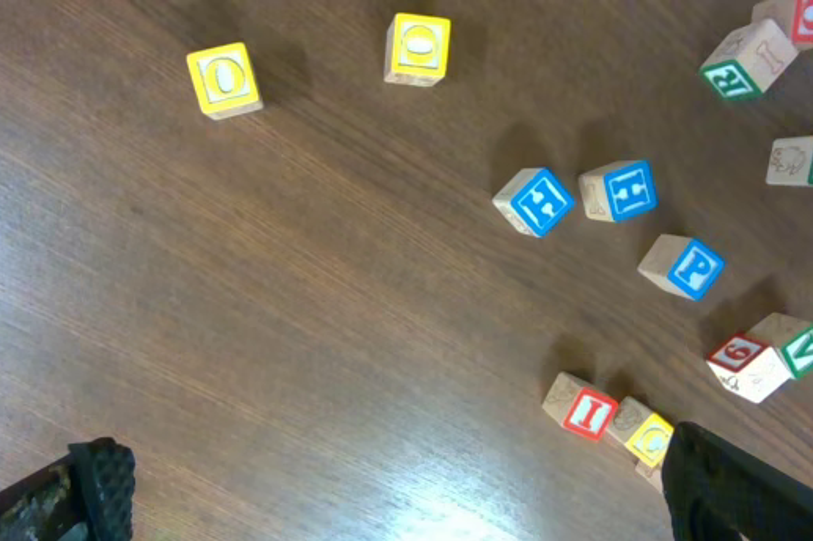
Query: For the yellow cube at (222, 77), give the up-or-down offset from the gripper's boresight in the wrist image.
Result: Roughly 2.1 inches up.
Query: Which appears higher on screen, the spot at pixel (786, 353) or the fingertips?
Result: The spot at pixel (786, 353) is higher in the shot.
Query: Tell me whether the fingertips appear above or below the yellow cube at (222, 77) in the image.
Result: The fingertips appear below the yellow cube at (222, 77) in the image.
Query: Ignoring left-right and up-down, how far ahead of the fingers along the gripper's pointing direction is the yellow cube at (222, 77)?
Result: 8.3 inches more.
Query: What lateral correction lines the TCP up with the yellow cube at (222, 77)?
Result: 3.2 inches left, roughly.
